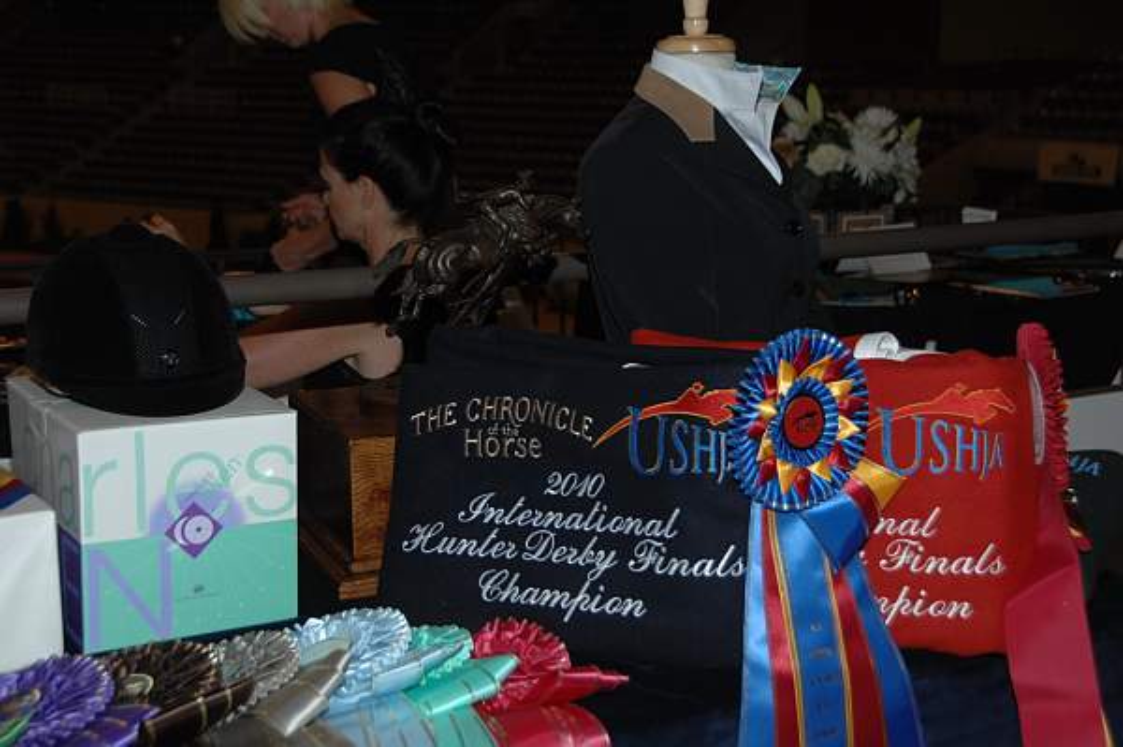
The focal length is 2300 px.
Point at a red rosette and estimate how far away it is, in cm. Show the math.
Pixel: (1050, 401)
Endpoints: (1035, 324), (1064, 491)
Size in the image = √((1064 − 1035)² + (491 − 324)²) = 169 px
True size ≈ 19.3 cm
Depth = focal length × true size ÷ size in the image = 2300 × 19.3 ÷ 169 = 262.7 cm
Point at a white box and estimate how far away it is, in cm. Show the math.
Pixel: (161, 513)
Endpoints: (12, 446), (292, 573)
Size in the image = √((292 − 12)² + (573 − 446)²) = 307 px
True size ≈ 33.2 cm
Depth = focal length × true size ÷ size in the image = 2300 × 33.2 ÷ 307 = 248.7 cm
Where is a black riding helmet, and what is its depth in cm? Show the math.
Pixel: (135, 326)
Endpoints: (36, 285), (244, 373)
Size in the image = √((244 − 36)² + (373 − 285)²) = 226 px
True size ≈ 24.5 cm
Depth = focal length × true size ÷ size in the image = 2300 × 24.5 ÷ 226 = 249.3 cm
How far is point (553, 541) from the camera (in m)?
2.50
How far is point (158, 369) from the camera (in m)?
2.47
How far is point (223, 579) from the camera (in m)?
2.54
